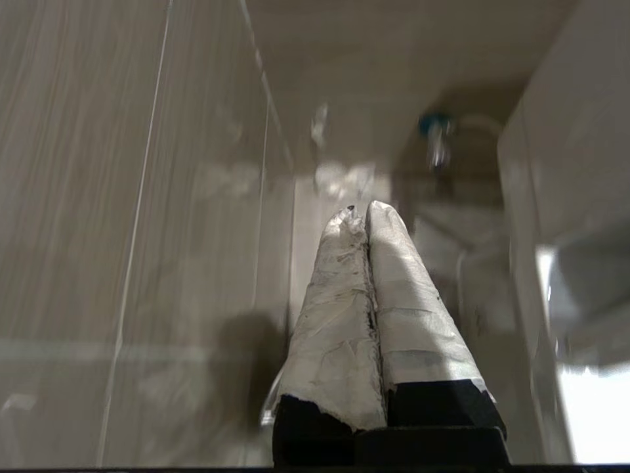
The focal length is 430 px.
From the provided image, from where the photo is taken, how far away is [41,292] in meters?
0.152

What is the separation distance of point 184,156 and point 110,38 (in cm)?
9.6

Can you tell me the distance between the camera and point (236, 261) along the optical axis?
41.4 centimetres

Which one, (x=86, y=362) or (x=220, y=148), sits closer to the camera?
(x=86, y=362)

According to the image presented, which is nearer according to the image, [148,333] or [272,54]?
[148,333]

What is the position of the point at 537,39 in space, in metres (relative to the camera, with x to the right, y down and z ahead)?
(0.253, -0.222, 0.475)

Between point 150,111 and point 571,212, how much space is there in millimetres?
314

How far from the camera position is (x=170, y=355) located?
0.260 meters

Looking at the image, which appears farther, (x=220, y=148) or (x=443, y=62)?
(x=443, y=62)

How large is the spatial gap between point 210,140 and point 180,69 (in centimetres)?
7.2

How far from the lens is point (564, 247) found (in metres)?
0.347

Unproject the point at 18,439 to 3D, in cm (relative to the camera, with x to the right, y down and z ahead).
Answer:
(-9.9, 6.8, 14.1)

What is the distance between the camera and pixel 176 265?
0.891 feet

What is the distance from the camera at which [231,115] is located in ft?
1.334

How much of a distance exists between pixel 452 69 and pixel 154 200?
0.433m

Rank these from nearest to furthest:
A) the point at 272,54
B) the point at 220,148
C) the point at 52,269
the point at 52,269, the point at 220,148, the point at 272,54

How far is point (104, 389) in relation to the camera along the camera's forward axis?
190mm

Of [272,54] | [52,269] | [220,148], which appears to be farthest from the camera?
[272,54]

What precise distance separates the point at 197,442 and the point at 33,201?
0.731 feet

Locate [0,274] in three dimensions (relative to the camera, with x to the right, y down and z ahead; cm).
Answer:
(-10.0, 1.2, 13.5)

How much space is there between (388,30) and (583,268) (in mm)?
319

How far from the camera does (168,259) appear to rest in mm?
260

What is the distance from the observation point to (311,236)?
0.815m
